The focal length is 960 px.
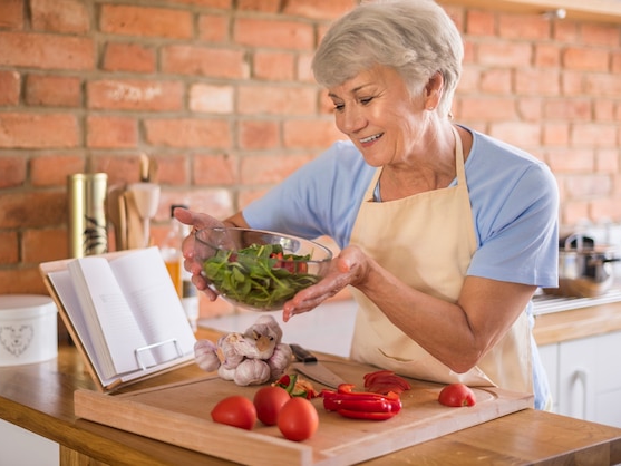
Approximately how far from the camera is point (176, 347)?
1818 millimetres

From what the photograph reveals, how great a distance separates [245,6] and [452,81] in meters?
0.86

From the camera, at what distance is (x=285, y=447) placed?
1.19 m

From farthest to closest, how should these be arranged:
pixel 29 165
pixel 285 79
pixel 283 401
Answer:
pixel 285 79 → pixel 29 165 → pixel 283 401

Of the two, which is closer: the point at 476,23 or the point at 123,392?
the point at 123,392

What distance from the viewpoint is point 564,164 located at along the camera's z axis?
3.12 m

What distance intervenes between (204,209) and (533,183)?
97cm

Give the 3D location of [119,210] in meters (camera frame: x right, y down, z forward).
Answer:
(-0.41, -0.05, 2.08)

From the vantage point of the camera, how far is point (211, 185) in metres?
2.34

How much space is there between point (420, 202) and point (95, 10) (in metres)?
0.90

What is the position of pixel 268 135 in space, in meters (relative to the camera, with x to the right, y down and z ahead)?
(-0.11, -0.25, 2.44)

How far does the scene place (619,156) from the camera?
3284 mm

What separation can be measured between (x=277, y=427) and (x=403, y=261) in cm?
48

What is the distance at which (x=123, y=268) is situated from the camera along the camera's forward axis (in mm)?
1774

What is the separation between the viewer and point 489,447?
4.30ft

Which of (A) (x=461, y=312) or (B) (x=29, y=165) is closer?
(A) (x=461, y=312)

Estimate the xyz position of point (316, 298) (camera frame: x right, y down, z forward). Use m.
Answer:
(0.01, 0.10, 1.41)

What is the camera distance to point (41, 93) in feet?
6.73

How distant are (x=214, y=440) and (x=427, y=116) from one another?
2.28ft

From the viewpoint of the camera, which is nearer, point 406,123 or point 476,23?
point 406,123

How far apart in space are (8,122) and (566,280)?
153 cm

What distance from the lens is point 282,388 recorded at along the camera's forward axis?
1437mm

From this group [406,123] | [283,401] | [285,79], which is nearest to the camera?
[283,401]
